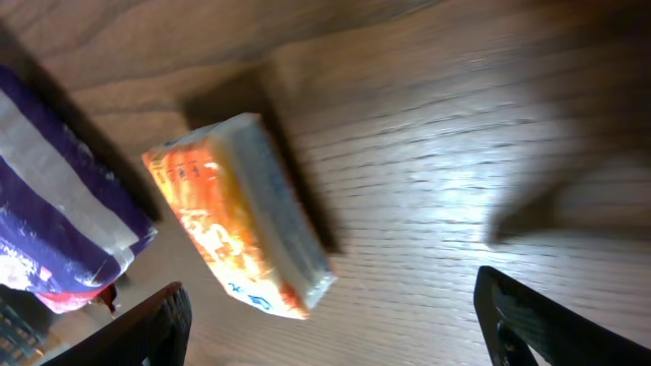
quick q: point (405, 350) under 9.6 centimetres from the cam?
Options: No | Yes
No
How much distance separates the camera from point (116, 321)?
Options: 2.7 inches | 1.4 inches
2.7 inches
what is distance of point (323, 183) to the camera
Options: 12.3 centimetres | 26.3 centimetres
12.3 centimetres
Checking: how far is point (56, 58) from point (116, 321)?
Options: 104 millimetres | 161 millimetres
161 millimetres
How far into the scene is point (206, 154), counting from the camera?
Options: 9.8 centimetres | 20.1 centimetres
9.8 centimetres
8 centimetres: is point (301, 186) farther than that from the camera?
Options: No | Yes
Yes
